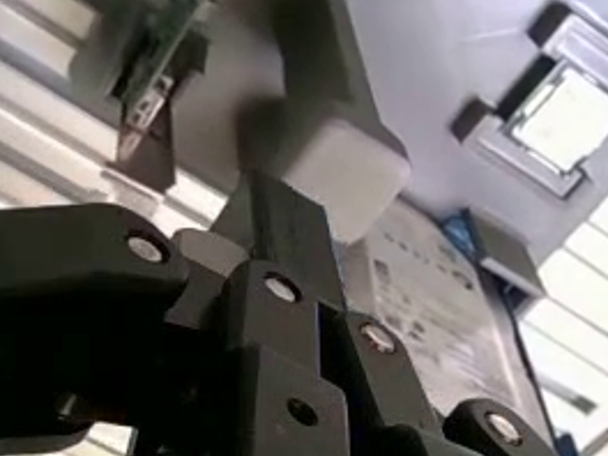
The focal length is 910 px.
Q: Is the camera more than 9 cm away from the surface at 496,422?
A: Yes.
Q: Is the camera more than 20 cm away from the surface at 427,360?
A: Yes.
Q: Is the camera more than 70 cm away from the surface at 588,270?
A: No.
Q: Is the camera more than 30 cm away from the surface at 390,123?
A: Yes.
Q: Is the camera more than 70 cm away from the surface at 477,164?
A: No.
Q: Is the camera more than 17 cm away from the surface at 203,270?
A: No.
